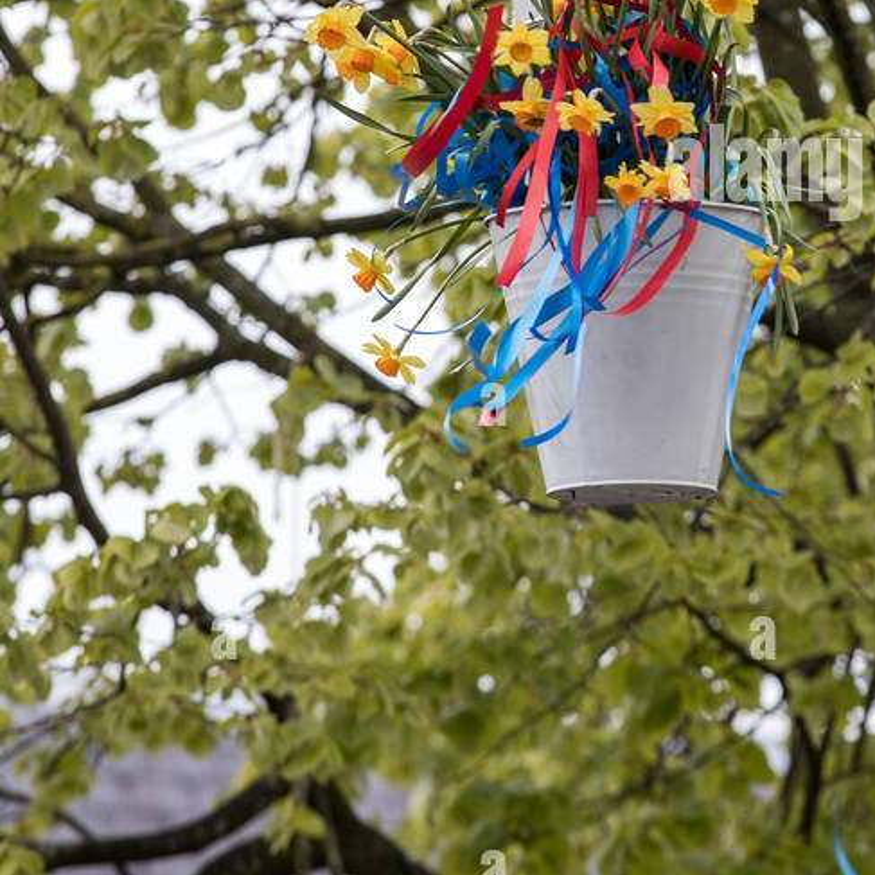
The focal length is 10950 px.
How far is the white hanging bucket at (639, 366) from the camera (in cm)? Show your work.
Edges: (701, 224), (701, 500)
Physical size ≈ 21.7 cm
Size in pixels = 500 - 224 = 276 px
Distance from the camera = focal length × physical size / size in pixels = 10950 × 21.7 / 276 = 860.9 cm
